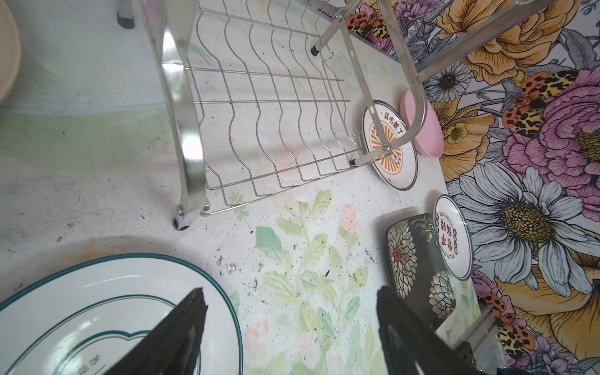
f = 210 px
hey which is further back, the surface at x=468, y=258 or the black-rimmed plate at x=97, y=318

The surface at x=468, y=258.

distance camera the surface at x=308, y=124

36.6 cm.

So how far is the black-rimmed plate at x=97, y=318 from the surface at x=96, y=133?

15.5 cm.

